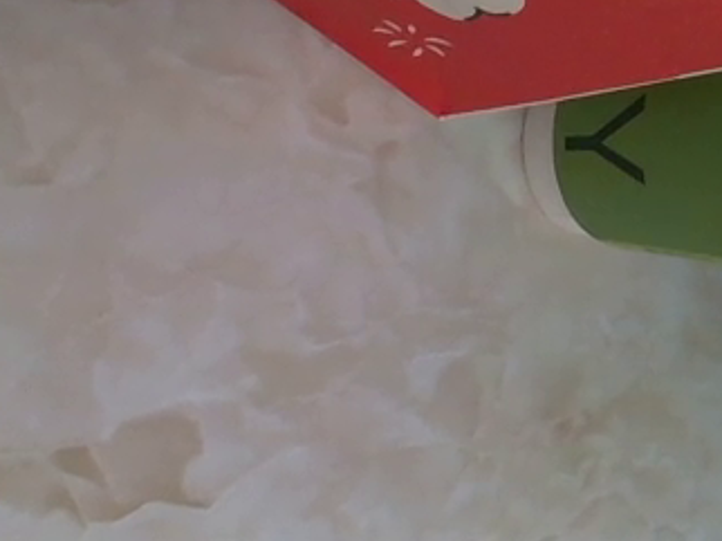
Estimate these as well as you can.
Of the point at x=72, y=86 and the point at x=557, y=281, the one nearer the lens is the point at x=72, y=86.
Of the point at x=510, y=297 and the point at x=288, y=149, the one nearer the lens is the point at x=288, y=149.
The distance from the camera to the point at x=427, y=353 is 27.2 cm.
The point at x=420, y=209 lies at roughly 26.6 cm from the camera.
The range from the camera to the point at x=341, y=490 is 25.6 cm.
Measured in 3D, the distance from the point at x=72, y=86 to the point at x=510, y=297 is 15.3 cm.
